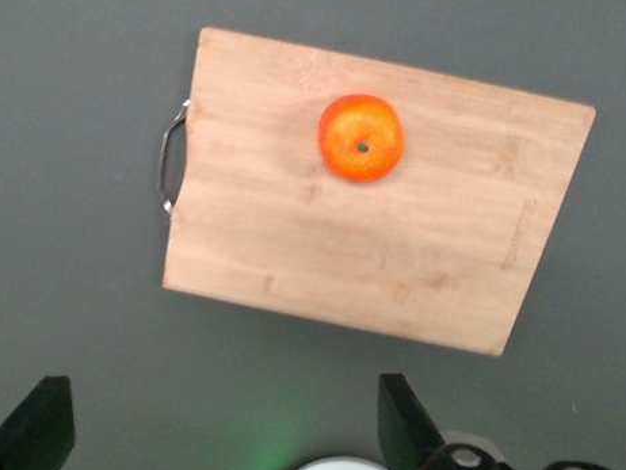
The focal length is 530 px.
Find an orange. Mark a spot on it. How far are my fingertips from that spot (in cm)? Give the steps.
Where the fingertips would meet: pixel (227, 408), depth ≈ 16.4 cm
Orange: pixel (359, 126), depth ≈ 38.9 cm
Ahead = object depth - fingertip depth = 38.9 - 16.4 = 22.5 cm
Right of the fingertips ≈ 8.4 cm
Down from the fingertips ≈ -12.4 cm
Distance = √(ahead² + right² + down²) = √(22.5² + 8.4² + (-12.4)²) = 27.0 cm
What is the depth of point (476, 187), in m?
0.450
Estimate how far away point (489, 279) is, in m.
0.476
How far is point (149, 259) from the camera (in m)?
0.504
